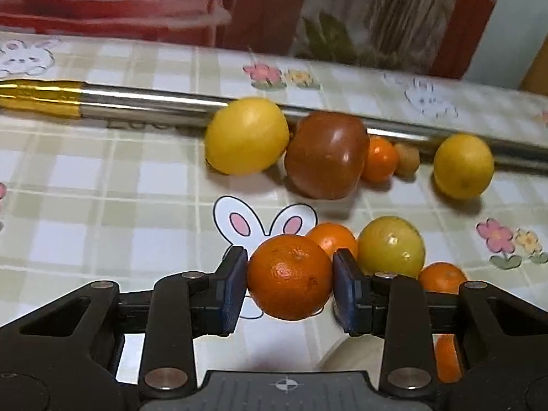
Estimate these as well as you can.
To grasp the large lemon near (247, 135), the gripper must open about 5.8 cm.
From where the picture was taken, the large lemon near (247, 135) is about 27.3 cm away.
